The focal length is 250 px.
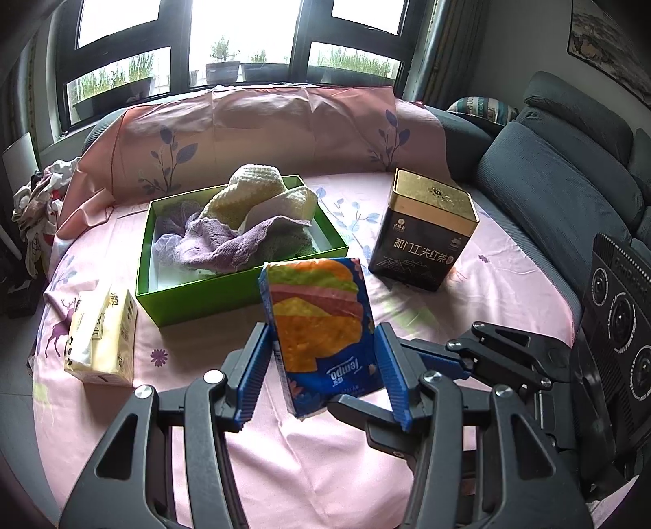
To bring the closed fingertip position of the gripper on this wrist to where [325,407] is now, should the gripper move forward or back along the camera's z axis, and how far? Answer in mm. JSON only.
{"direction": "back", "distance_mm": 33}

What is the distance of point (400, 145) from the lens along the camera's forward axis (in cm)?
64.6

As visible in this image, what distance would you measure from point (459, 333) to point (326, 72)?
1.372 meters

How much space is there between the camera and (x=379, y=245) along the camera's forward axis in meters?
0.354

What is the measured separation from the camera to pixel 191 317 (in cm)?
28.3

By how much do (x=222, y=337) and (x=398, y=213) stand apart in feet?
0.888

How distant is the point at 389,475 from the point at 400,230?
30.0 centimetres

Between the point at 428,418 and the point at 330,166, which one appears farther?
the point at 330,166

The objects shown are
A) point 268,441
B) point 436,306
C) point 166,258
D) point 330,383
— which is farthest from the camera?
point 436,306

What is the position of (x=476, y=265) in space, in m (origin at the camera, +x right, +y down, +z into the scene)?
(0.306, -0.002, 0.445)

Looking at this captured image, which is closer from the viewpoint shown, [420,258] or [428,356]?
[428,356]

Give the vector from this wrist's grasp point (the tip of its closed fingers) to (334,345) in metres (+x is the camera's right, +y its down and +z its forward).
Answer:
(0.004, 0.000, -0.023)

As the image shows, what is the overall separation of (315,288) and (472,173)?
983 mm

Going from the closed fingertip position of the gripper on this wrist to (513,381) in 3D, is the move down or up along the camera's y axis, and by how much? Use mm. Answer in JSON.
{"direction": "down", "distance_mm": 27}

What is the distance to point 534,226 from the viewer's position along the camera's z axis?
23.85 inches

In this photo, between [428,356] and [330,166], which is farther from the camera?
[330,166]

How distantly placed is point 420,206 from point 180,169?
1.727ft

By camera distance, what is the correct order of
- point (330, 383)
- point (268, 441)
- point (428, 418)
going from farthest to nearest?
point (268, 441) → point (330, 383) → point (428, 418)

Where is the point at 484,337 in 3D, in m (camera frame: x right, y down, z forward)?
(0.096, 0.043, 0.126)

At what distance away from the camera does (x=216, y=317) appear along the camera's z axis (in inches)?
11.71

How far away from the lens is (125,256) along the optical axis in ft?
1.073

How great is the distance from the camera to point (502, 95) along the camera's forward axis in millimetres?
848

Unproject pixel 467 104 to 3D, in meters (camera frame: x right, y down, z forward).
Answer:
(0.650, -0.748, 0.836)

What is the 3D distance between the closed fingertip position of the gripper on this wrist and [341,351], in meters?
0.024

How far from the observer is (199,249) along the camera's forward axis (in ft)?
0.895

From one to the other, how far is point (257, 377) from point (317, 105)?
651 mm

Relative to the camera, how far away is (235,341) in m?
0.279
